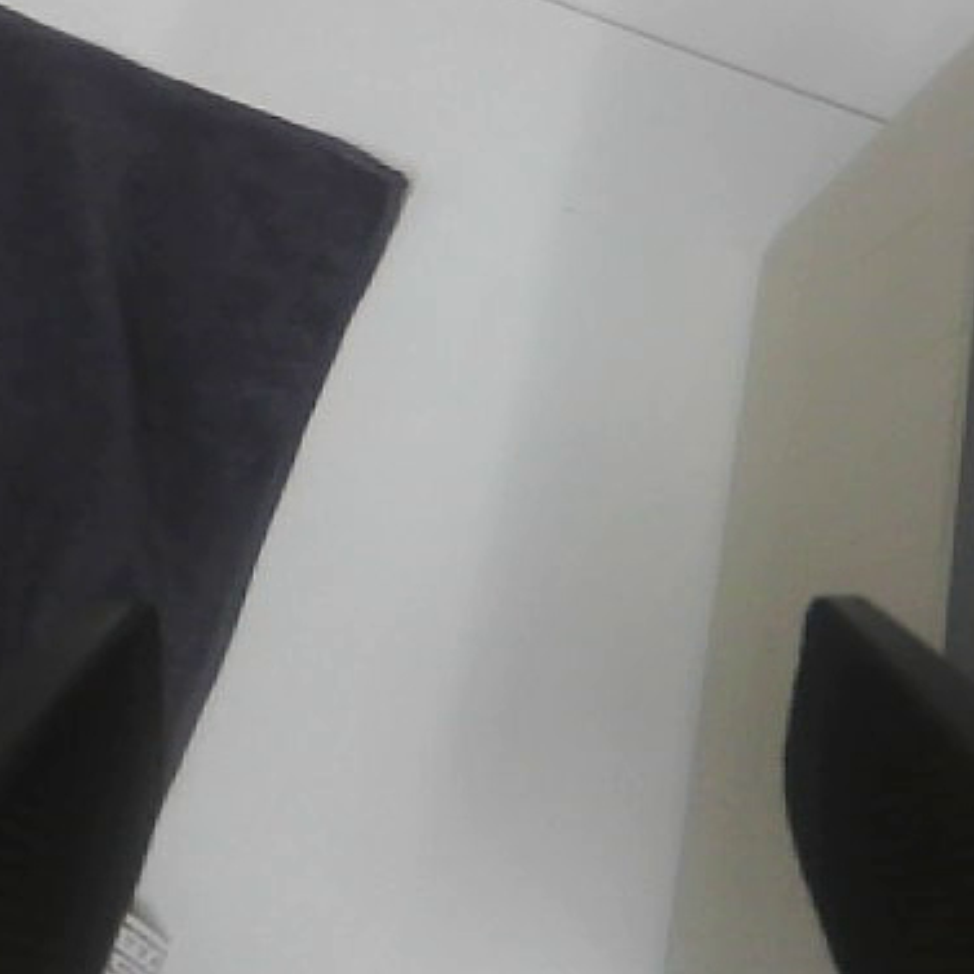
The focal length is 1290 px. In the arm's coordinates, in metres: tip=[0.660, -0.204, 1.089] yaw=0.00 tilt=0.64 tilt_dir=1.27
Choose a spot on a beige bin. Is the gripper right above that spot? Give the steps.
Beige bin: at (866, 479)
Where the gripper would land: (241, 677)
Error right in the image ~ 0.166 m
Error up in the image ~ 0.055 m
Image right, in the arm's axes = (cos(yaw), sin(yaw)) = (cos(0.00), sin(0.00)) = (1.000, 0.000)
Image up, in the arm's axes = (-sin(yaw), cos(yaw)) = (0.000, 1.000)
Move = error right * image right + error up * image up = 0.166 * (1.000, 0.000) + 0.055 * (0.000, 1.000) = (0.166, 0.055) m
New position = tip + move = (0.660, -0.204) + (0.166, 0.055) = (0.826, -0.149) m
Length of the move = sqrt(0.166**2 + 0.055**2) = 0.175 m
Lined up (within 0.02 m)? 0.175 >= 0.02, so no
